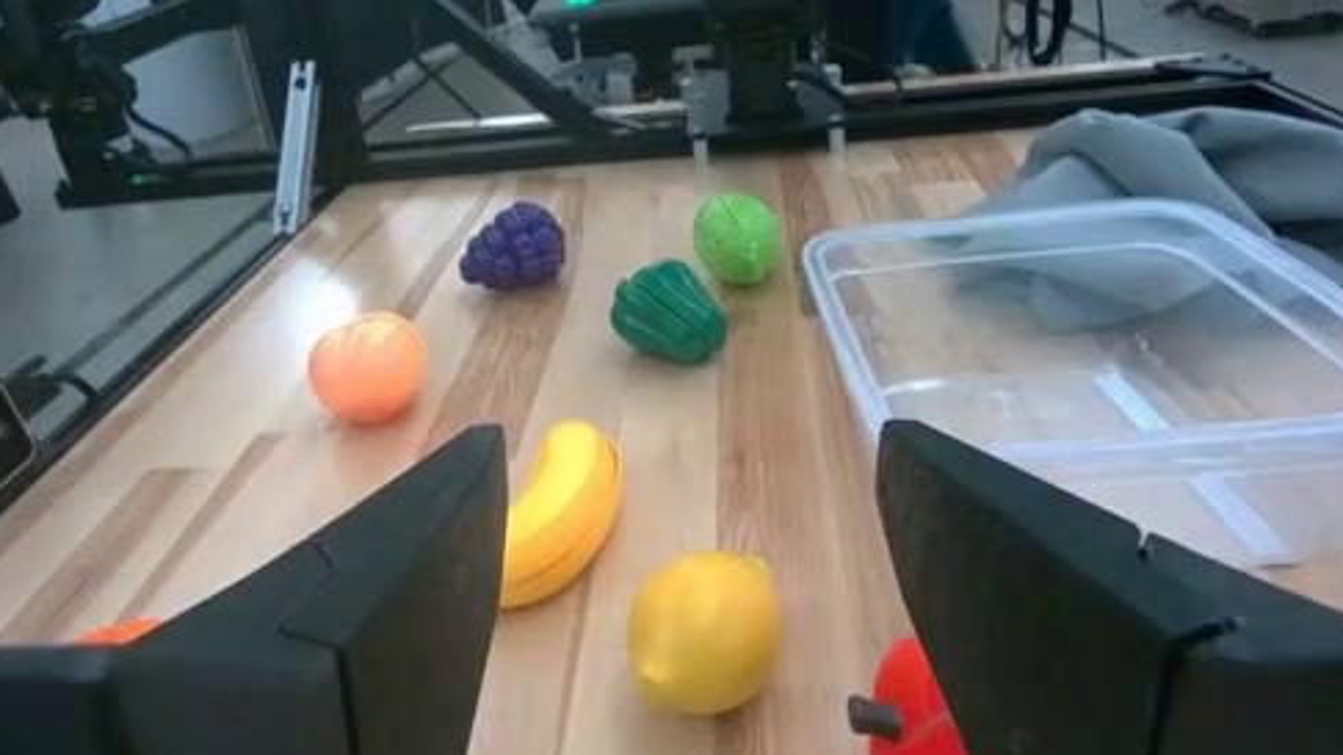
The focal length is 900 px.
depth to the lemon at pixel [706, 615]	25.0 cm
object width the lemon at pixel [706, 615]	4.3 cm
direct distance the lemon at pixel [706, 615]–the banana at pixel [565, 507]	7.7 cm
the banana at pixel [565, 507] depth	31.2 cm
